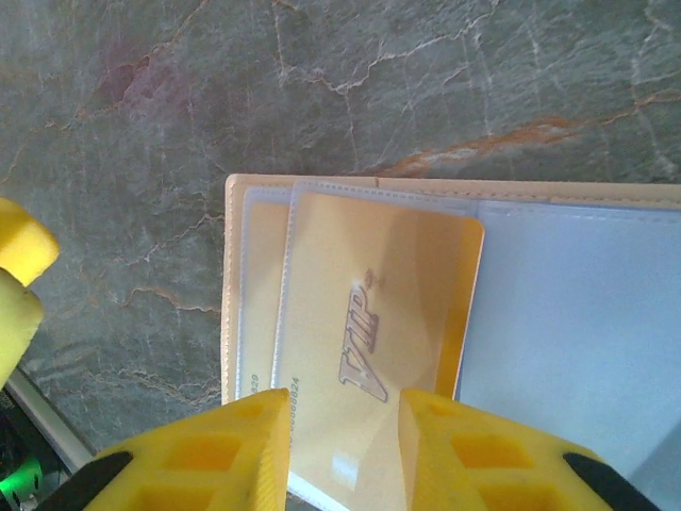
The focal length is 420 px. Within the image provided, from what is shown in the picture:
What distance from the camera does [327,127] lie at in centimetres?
12.6

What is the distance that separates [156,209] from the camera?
0.183m

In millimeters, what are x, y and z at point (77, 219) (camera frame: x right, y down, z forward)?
(-151, -18, 233)

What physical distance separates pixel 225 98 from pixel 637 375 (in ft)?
0.484

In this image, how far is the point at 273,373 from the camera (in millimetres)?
136

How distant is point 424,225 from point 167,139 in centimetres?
12.6

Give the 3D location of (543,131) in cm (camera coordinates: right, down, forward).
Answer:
(4.4, -2.7, 9.1)

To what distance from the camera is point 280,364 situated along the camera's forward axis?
0.134m

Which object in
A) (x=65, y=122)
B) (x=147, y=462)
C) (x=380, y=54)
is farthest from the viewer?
(x=65, y=122)

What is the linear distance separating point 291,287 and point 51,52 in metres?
0.228

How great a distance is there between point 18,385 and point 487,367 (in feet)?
1.175

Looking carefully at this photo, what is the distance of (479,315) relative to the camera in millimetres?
96

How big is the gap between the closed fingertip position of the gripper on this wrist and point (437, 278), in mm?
37

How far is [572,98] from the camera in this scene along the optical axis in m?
0.087

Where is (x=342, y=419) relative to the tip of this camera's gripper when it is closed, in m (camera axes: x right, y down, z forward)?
(-0.001, 0.014, 0.027)

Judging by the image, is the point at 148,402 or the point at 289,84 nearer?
the point at 289,84

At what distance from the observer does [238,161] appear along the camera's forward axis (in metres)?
0.150

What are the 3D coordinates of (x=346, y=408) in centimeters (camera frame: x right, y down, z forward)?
(0.0, 4.5, 11.9)

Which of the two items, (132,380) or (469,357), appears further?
(132,380)

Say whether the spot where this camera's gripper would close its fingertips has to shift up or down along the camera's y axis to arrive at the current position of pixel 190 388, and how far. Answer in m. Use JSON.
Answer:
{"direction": "down", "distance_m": 0.023}

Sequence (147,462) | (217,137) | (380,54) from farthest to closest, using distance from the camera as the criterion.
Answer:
(217,137) > (380,54) > (147,462)

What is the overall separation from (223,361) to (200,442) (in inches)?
3.32

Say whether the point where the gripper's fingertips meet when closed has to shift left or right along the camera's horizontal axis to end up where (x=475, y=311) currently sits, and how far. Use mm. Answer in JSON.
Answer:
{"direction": "right", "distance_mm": 30}

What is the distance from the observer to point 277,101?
0.449 ft

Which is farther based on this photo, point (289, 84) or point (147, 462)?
point (289, 84)

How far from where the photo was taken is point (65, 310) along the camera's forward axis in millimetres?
251

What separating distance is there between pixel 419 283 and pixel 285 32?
9.2 centimetres
